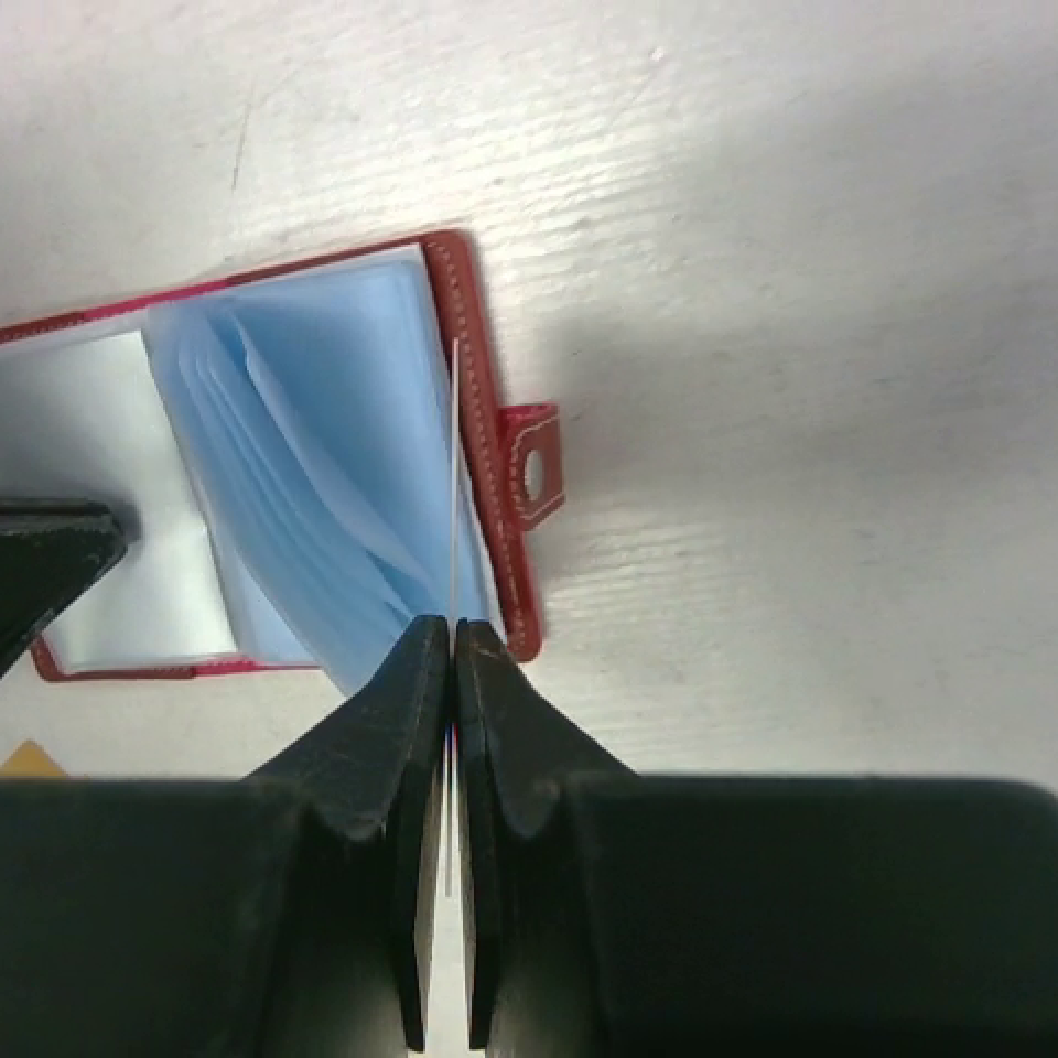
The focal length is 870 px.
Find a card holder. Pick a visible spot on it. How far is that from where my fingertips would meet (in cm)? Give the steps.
Where the fingertips would meet: pixel (450, 635), depth ≈ 14.9 cm
Card holder: pixel (298, 468), depth ≈ 20.4 cm
Forward = object depth - fingertip depth = 20.4 - 14.9 = 5.5 cm
Right of the fingertips ≈ -3.7 cm
Down from the fingertips ≈ -3.2 cm
Straight-line distance = sqrt(forward^2 + right^2 + down^2) = sqrt(5.5^2 + (-3.7)^2 + (-3.2)^2) = 7.4 cm
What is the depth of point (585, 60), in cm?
17.2
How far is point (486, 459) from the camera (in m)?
0.197
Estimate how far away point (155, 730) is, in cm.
26.7
